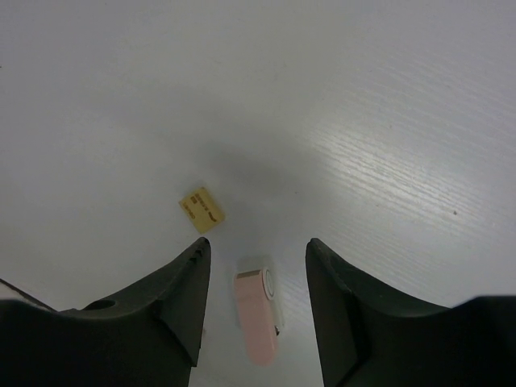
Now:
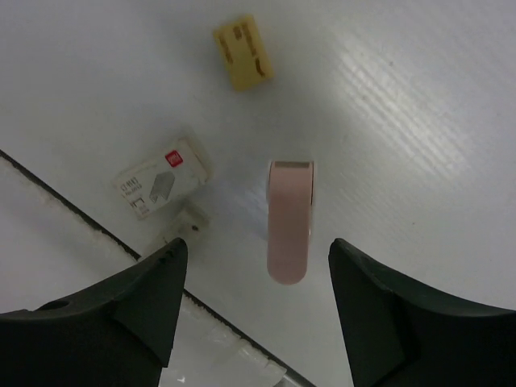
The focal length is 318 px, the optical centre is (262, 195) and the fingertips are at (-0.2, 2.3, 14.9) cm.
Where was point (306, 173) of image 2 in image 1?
[258, 277]
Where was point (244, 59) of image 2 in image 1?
[201, 214]
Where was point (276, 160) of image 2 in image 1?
[237, 273]
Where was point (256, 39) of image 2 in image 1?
[207, 200]
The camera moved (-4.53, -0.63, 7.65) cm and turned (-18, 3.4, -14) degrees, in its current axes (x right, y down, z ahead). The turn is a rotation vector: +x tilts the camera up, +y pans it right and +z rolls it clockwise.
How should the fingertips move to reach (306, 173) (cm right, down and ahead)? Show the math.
Same point in image 1: (258, 277)
Lens distortion: small
With the camera's turn undone = (258, 277) rotated by (18, -3.4, 14) degrees = (232, 171)
Parallax in x = 232 - 306 = -74 px
Pixels from centre = 232 - 262 = -30 px
Depth = (focal length * move right - pixels from centre * move ahead) / parallax = (318 * (-4.53) - (-30) * 7.65) / (-74) = (-1440.54 - (-229.5)) / (-74) = -1211.04 / (-74) = 16.4 cm
Right of the camera = (x - centre x) * depth / focal length = (306 - 262) * 16.4 / 318 = 2.3 cm
Down from the camera = (y - centre y) * depth / focal length = (173 - 195) * 16.4 / 318 = -1.1 cm
Offset = (right, down, depth) - fingertips = (2.3, -1.1, 16.4) - (-0.2, 2.3, 14.9) = (2.5, -3.4, 1.5) cm
Between the fingers? no
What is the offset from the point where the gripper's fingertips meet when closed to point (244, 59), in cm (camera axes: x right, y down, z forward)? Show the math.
Same point in image 1: (201, 214)
Lens distortion: small
With the camera's turn undone = (201, 214) rotated by (18, -3.4, 14) degrees = (188, 94)
Parallax in x = 188 - 244 = -56 px
Pixels from centre = 188 - 262 = -74 px
Depth = (focal length * move right - pixels from centre * move ahead) / parallax = (318 * (-4.53) - (-74) * 7.65) / (-56) = (-1440.54 - (-566.1)) / (-56) = -874.44 / (-56) = 15.6 cm
Right of the camera = (x - centre x) * depth / focal length = (244 - 262) * 15.6 / 318 = -0.9 cm
Down from the camera = (y - centre y) * depth / focal length = (59 - 195) * 15.6 / 318 = -6.7 cm
Offset = (right, down, depth) - fingertips = (-0.9, -6.7, 15.6) - (-0.2, 2.3, 14.9) = (-0.7, -9.0, 0.7) cm
Between the fingers? no
